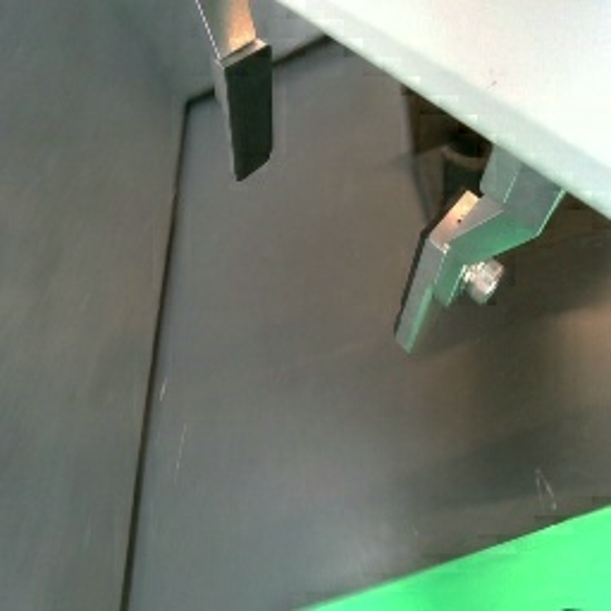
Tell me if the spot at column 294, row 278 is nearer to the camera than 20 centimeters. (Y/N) N
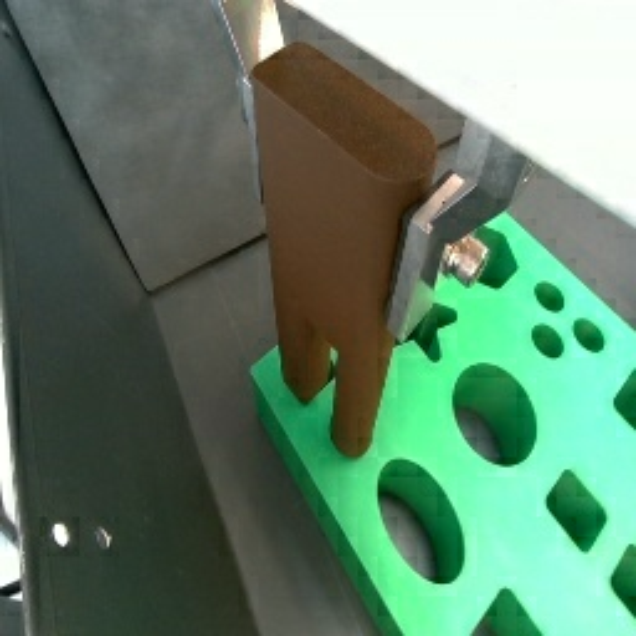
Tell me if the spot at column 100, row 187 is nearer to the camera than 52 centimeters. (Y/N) Y
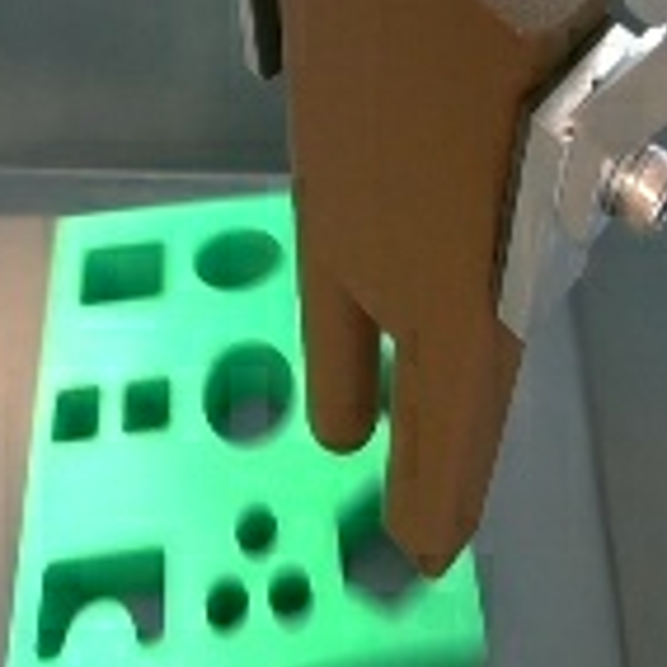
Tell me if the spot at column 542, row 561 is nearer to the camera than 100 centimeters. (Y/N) Y
